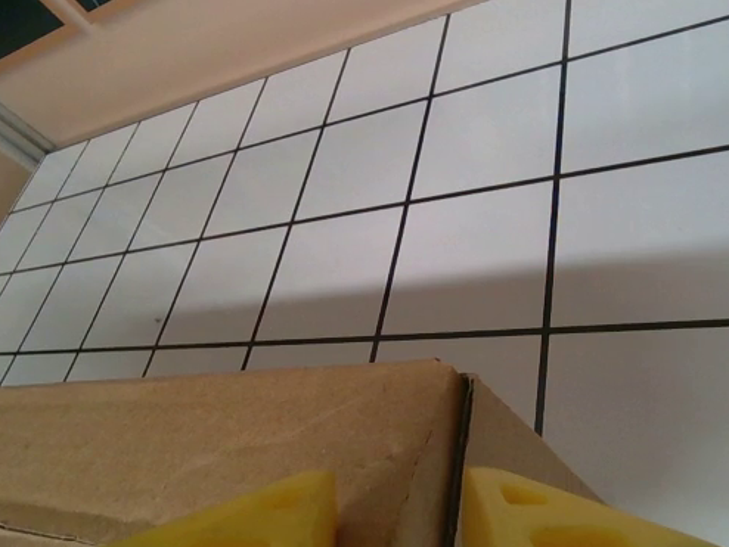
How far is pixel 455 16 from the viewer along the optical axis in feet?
1.568

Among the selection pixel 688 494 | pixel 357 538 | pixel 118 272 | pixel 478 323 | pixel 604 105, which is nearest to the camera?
pixel 357 538

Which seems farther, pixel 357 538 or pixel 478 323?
pixel 478 323

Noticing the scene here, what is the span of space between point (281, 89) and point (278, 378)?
0.479 m

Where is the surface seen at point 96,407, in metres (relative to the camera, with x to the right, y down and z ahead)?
(-0.071, 0.036, 0.156)

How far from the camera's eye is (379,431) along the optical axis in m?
0.108

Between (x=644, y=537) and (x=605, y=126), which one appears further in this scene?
(x=605, y=126)

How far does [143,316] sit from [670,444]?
39.5 centimetres

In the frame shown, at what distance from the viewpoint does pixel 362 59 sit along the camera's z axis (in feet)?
1.693

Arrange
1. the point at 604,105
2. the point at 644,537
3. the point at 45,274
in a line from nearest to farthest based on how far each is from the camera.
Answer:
the point at 644,537 < the point at 604,105 < the point at 45,274

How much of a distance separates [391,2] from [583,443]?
430 millimetres

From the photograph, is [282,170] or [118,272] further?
[118,272]

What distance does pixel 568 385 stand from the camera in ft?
0.880

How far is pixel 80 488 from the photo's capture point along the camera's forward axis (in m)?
0.133

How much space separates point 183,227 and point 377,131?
0.196 m

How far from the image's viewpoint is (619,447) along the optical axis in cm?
24.2

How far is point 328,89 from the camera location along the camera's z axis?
0.518m

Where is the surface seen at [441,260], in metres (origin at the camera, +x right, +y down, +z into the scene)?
(0.047, -0.008, 0.349)

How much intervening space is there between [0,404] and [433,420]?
14.9cm

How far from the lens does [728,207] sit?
0.896 ft

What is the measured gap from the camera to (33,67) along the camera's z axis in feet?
2.381

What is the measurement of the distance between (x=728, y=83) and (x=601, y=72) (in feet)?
0.247

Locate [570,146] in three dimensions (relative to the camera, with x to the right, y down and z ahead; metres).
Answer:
(0.123, -0.076, 0.344)
